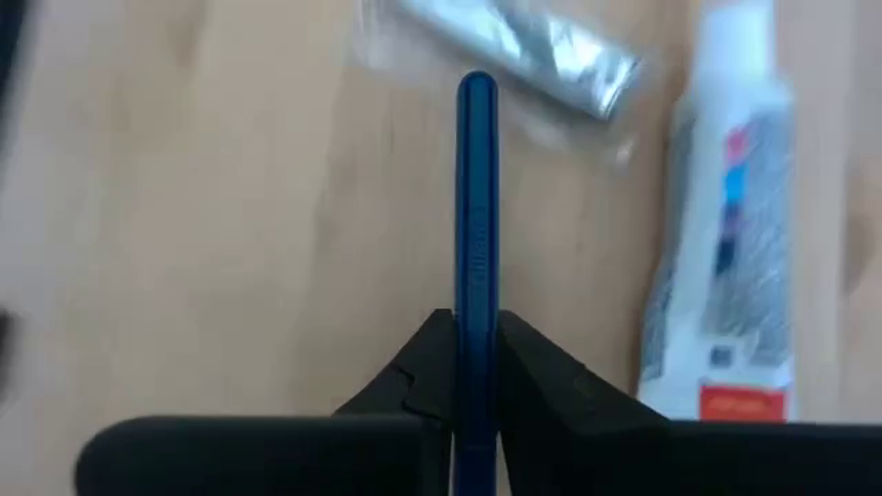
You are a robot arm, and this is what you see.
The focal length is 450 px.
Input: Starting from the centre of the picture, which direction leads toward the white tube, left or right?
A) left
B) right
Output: B)
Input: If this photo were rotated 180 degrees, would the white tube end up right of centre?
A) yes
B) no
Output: B)
